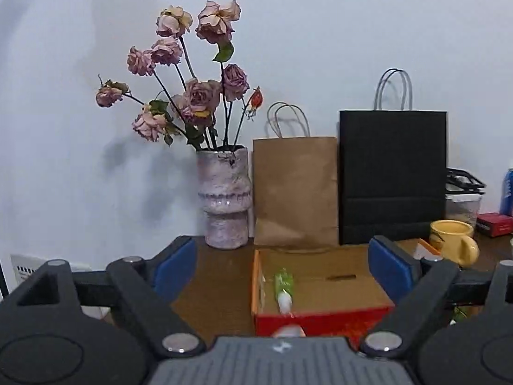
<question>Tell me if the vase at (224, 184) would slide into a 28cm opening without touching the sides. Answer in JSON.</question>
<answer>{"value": true}</answer>
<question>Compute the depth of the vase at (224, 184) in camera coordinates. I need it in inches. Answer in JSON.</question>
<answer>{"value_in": 31.0}</answer>
